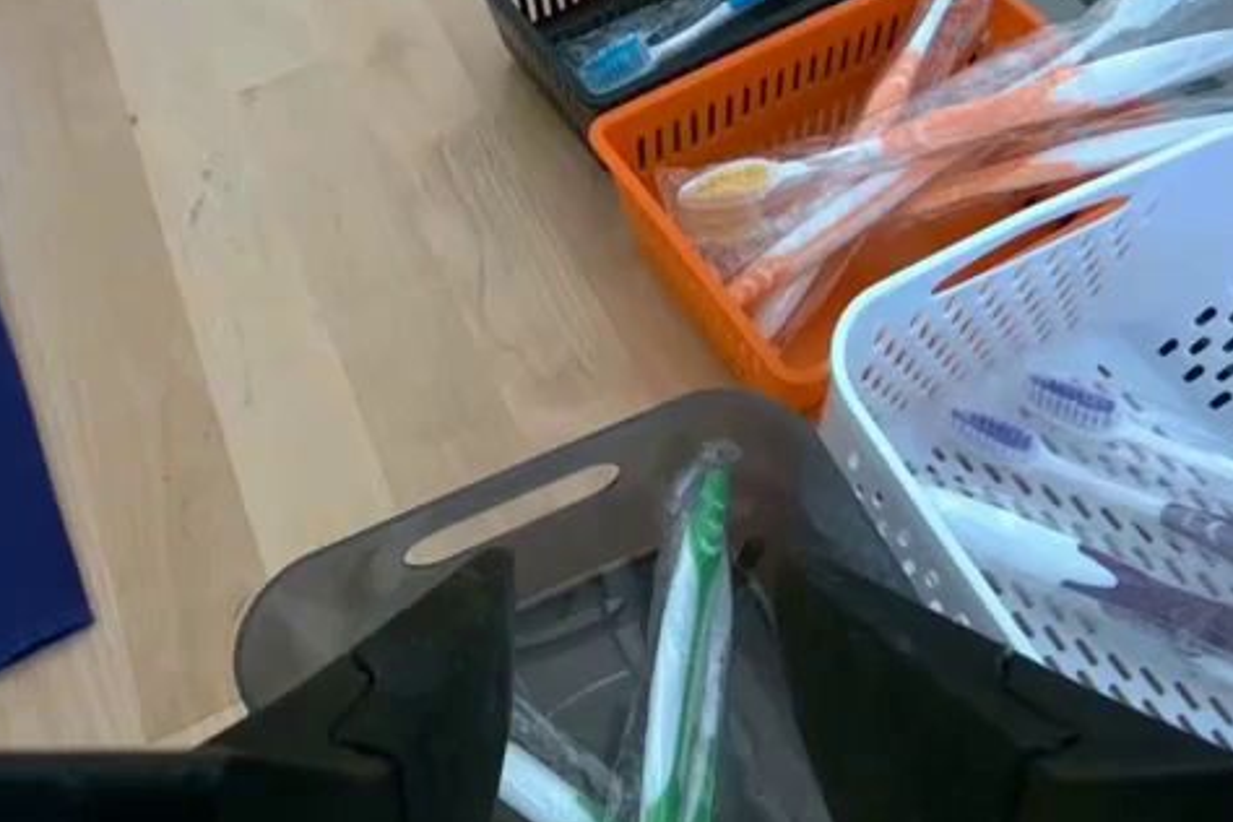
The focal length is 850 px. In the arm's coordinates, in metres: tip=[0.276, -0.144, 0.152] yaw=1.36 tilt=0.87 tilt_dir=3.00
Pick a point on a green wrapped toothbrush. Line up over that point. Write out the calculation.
Green wrapped toothbrush: at (685, 646)
Spot straight below the gripper: (638, 736)
Offset right in the image: about 0.012 m
Offset up in the image: about 0.021 m
Image right, in the arm's axes = (cos(yaw), sin(yaw)) = (cos(1.36), sin(1.36)) = (0.209, 0.978)
Image up, in the arm's axes = (-sin(yaw), cos(yaw)) = (-0.978, 0.209)
Move = offset right * image right + offset up * image up = 0.012 * (0.209, 0.978) + 0.021 * (-0.978, 0.209) = (-0.018, 0.016) m
Goal = tip + move = (0.276, -0.144) + (-0.018, 0.016) = (0.258, -0.128) m
Distance to move = sqrt((-0.018)^2 + 0.016^2) = 0.024 m
Lined up before moving (within 0.02 m)? 0.024 >= 0.02, so no
